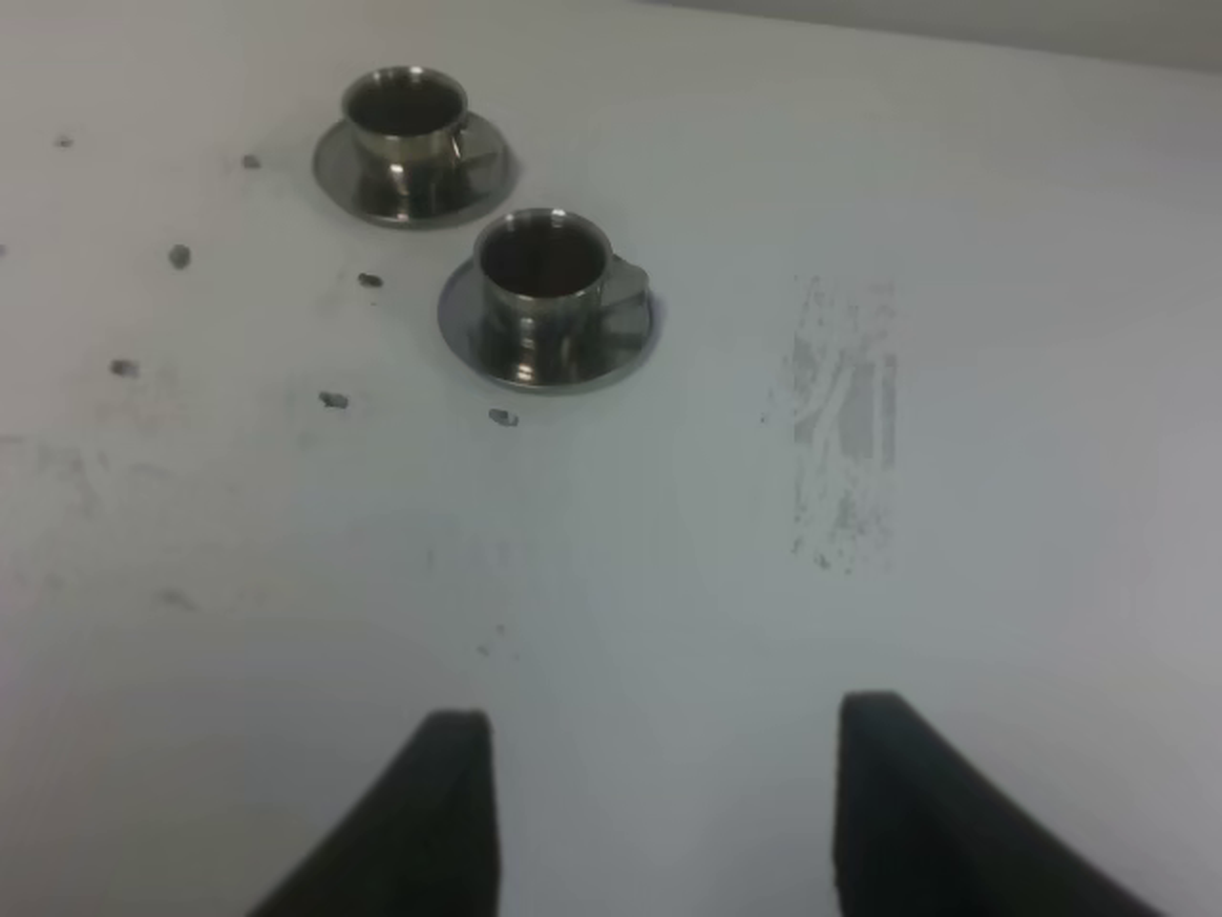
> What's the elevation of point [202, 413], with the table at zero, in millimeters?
It's 0 mm up.
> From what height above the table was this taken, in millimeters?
The camera is at 356 mm.
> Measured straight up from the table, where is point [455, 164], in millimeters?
It's 19 mm up.
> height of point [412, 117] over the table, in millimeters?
Its height is 28 mm.
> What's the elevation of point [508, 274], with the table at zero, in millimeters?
It's 31 mm up.
